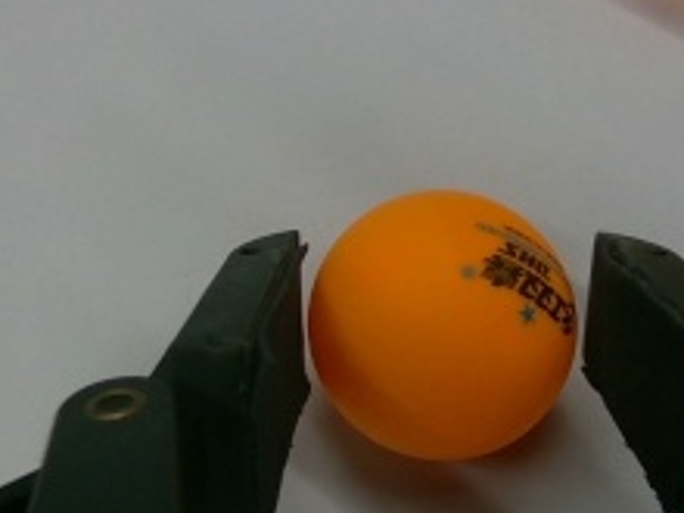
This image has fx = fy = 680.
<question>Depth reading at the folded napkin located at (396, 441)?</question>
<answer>Can't see any folded napkin</answer>
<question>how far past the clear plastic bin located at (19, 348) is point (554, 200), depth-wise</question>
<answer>Not found</answer>
<question>Given 1 inch, is point (446, 256) nearer the camera than that? Write 1 for yes and 0 for no.</question>
<answer>0</answer>
<question>Depth of the orange ball located at (443, 324) from the viewer?</question>
<answer>3.1 inches</answer>
